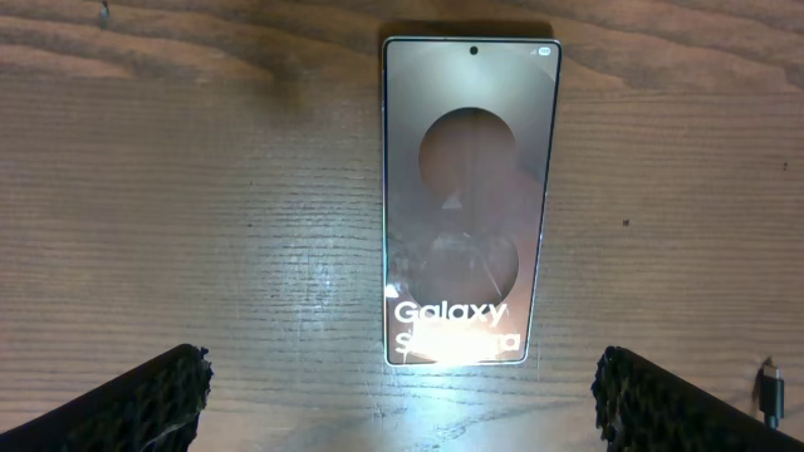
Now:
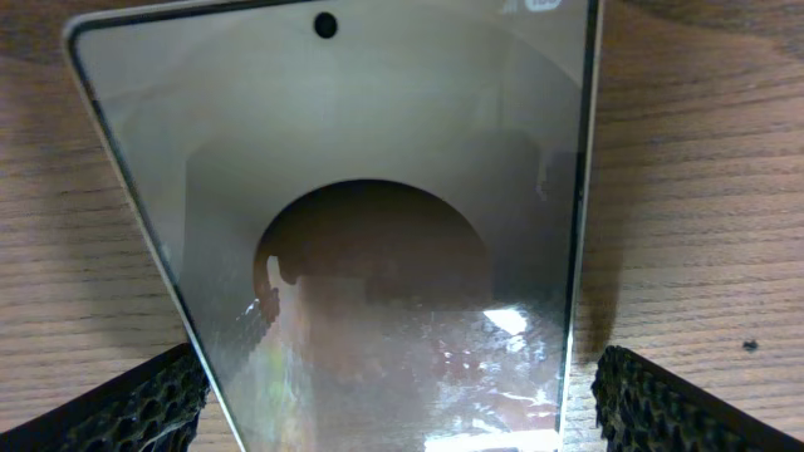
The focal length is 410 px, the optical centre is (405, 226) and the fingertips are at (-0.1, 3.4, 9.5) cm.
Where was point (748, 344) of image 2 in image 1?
[625, 222]
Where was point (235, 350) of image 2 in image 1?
[399, 181]
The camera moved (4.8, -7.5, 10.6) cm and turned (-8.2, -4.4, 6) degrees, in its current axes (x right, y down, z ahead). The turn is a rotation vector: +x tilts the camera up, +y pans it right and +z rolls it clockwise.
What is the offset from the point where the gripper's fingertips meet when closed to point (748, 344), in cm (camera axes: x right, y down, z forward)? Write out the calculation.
Same point in image 1: (625, 222)
Lens distortion: small
Without the rotation = (625, 222) rotated by (8.2, 4.4, -6) degrees = (666, 135)
Parallax in y = 135 − 344 = -209 px
Pixels from centre = 135 − 226 = -91 px
Depth = (focal length × move down − pixels from centre × move ahead) ÷ parallax = (410 × (-7.5) − (-91) × 10.6) ÷ (-209) = (-3075 − (-964.6)) ÷ (-209) = -2110.4 ÷ (-209) = 10.1 cm
Right of the camera ≈ 8.6 cm
Down from the camera ≈ 3.0 cm
From the fingertips = (right, down, depth) − fingertips = (8.6, 3.0, 10.1) − (-0.1, 3.4, 9.5) = (8.7, -0.4, 0.6) cm
Between the fingers? no
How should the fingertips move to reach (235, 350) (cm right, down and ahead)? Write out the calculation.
Same point in image 1: (399, 181)
Lens distortion: small
Without the rotation = (399, 181) rotated by (8.2, 4.4, -6) degrees = (423, 119)
Parallax in y = 119 − 350 = -231 px
Pixels from centre = 119 − 226 = -107 px
Depth = (focal length × move down − pixels from centre × move ahead) ÷ parallax = (410 × (-7.5) − (-107) × 10.6) ÷ (-231) = (-3075 − (-1134.2)) ÷ (-231) = -1940.8 ÷ (-231) = 8.4 cm
Right of the camera = (x − centre x) × depth ÷ focal length = (235 − 405) × 8.4 ÷ 410 = -3.5 cm
Down from the camera = (y − centre y) × depth ÷ focal length = (350 − 226) × 8.4 ÷ 410 = 2.5 cm
From the fingertips = (right, down, depth) − fingertips = (-3.5, 2.5, 8.4) − (-0.1, 3.4, 9.5) = (-3.4, -0.9, -1.1) cm
Between the fingers? maybe
